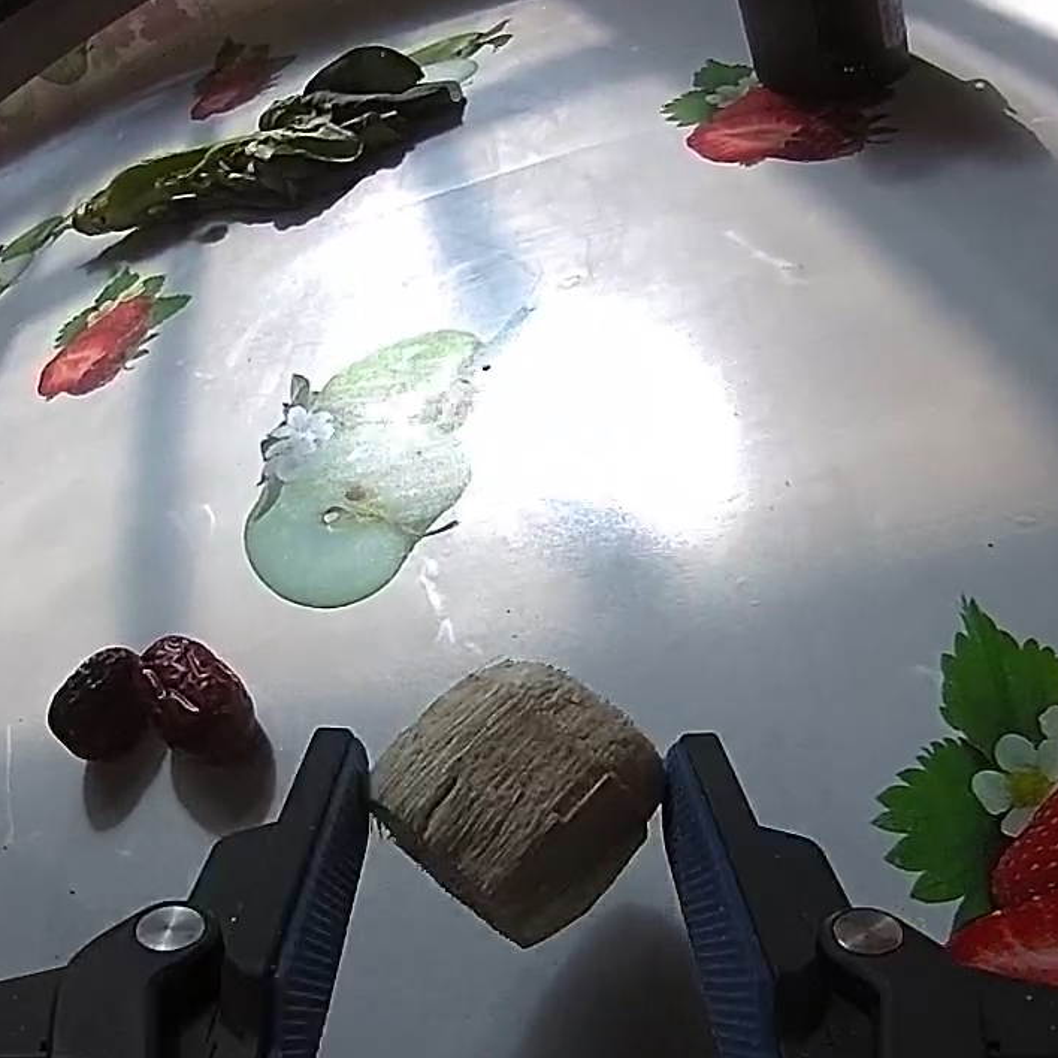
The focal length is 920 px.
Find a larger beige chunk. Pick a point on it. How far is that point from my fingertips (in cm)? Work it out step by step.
Where the fingertips would meet: pixel (515, 768), depth ≈ 12.9 cm
Larger beige chunk: pixel (517, 788), depth ≈ 10.6 cm
Forward = object depth - fingertip depth = 10.6 - 12.9 = -2.3 cm
Right of the fingertips ≈ 0.0 cm
Down from the fingertips ≈ -0.4 cm
Straight-line distance = sqrt(forward^2 + right^2 + down^2) = sqrt((-2.3)^2 + 0.0^2 + (-0.4)^2) = 2.3 cm
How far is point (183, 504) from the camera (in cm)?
24.5
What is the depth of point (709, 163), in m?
0.267
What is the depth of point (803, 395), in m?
0.194
